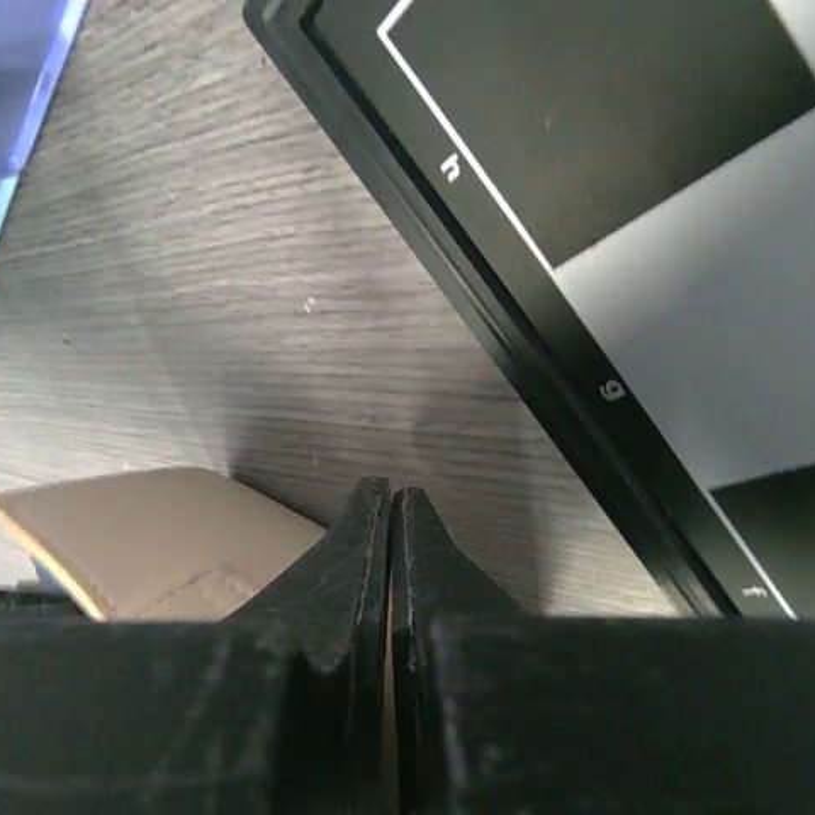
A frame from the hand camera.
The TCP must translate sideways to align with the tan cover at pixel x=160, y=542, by 5.5cm left.
